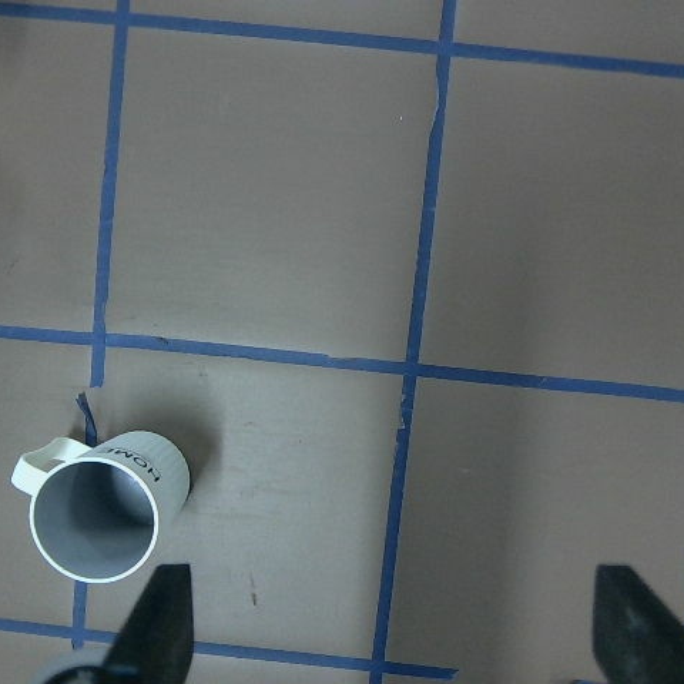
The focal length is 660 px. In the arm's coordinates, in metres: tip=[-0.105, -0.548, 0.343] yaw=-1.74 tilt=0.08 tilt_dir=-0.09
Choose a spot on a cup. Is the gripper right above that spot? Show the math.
Cup: at (100, 499)
Spot straight below the gripper: (360, 404)
Gap right in the picture: about -0.202 m
Gap up in the picture: about -0.070 m
Picture right, in the arm's axes = (cos(yaw), sin(yaw)) = (cos(-1.74), sin(-1.74)) = (-0.168, -0.986)
Picture up, in the arm's axes = (-sin(yaw), cos(yaw)) = (0.986, -0.168)
Move = gap right * picture right + gap up * picture up = -0.202 * (-0.168, -0.986) + (-0.070) * (0.986, -0.168) = (-0.035, 0.211) m
Goal = tip + move = (-0.105, -0.548) + (-0.035, 0.211) = (-0.140, -0.337) m
Distance to move = sqrt((-0.035)^2 + 0.211^2) = 0.214 m
Lined up (within 0.02 m)? 0.214 >= 0.02, so no
